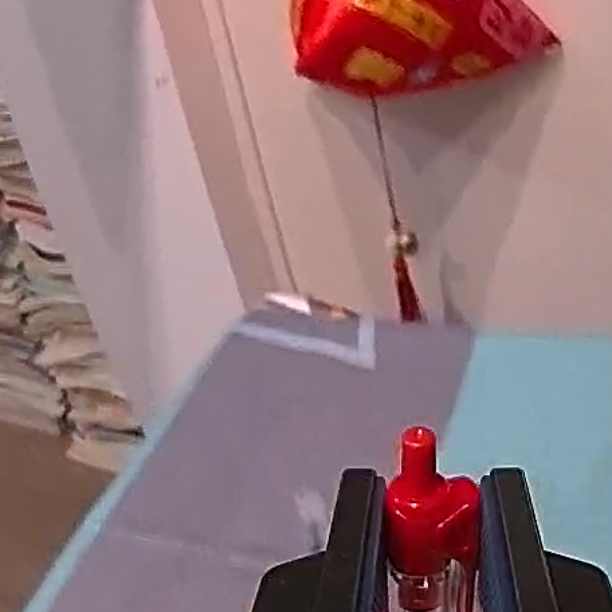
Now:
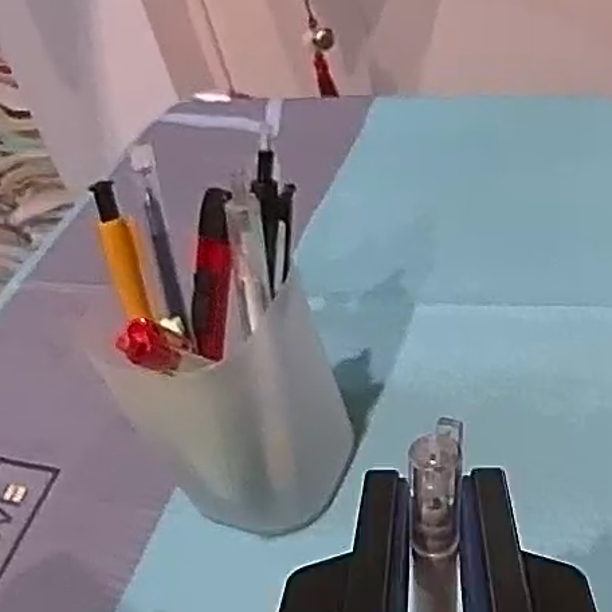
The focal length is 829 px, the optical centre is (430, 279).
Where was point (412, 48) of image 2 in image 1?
[486, 242]
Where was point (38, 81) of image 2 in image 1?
[80, 236]
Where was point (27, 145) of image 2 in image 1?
[58, 289]
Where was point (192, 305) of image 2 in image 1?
out of view
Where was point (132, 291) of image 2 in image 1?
out of view
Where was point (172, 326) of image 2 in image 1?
out of view
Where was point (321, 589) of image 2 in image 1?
on the gripper
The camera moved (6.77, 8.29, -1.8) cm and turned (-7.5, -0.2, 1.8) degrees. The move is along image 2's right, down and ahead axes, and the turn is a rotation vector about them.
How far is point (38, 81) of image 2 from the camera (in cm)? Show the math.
Match in image 1: (80, 236)
Lens distortion: too large to triangulate
Depth by eye ≈ 84.0 cm
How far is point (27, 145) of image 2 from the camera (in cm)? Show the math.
Match in image 1: (58, 289)
Lens distortion: too large to triangulate
Depth by eye ≈ 106.6 cm
